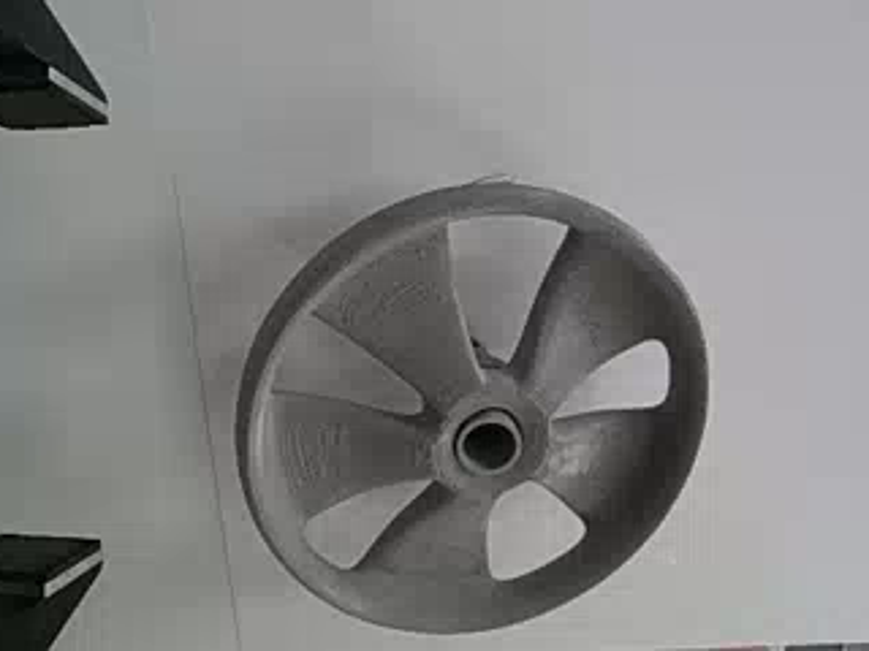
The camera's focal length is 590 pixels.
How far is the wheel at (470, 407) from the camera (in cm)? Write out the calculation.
Actual span ≈ 27.2 cm
Edges: (270, 541), (672, 273)
Span in pixels = √((672 - 270)² + (541 - 273)²) = 483 px
Depth = focal length × actual span / span in pixels = 590 × 27.2 / 483 = 33.2 cm
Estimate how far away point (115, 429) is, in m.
0.454
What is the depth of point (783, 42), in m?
0.376
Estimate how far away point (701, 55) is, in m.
0.378
